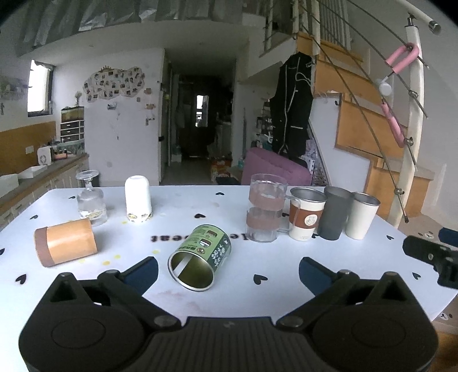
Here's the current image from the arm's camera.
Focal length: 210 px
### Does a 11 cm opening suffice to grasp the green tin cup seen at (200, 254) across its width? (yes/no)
yes

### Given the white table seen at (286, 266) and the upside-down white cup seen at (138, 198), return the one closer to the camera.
the white table

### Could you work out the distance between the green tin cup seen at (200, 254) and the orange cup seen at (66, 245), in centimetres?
24.3 cm

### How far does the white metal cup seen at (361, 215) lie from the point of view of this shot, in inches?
17.0 in

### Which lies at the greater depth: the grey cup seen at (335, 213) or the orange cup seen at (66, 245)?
the grey cup

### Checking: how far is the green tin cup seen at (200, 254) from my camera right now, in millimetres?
274 mm

